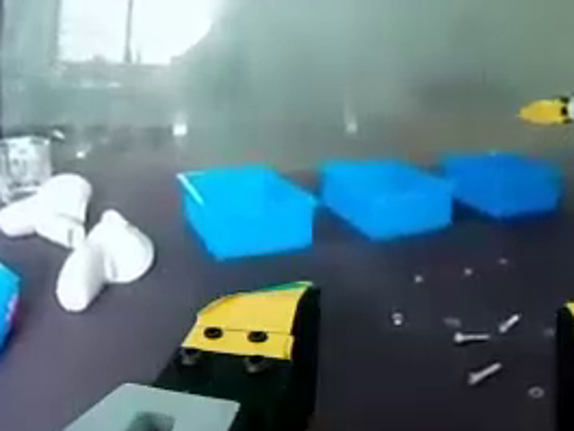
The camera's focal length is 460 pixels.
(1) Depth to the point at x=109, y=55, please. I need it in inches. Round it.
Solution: 27 inches.
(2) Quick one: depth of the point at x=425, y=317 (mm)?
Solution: 346 millimeters.
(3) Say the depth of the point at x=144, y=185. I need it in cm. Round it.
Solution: 73 centimeters.
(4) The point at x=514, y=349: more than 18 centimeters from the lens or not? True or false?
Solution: True.
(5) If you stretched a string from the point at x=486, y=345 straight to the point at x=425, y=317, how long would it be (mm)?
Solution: 59 millimeters.
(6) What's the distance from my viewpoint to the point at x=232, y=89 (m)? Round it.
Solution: 0.76 meters.
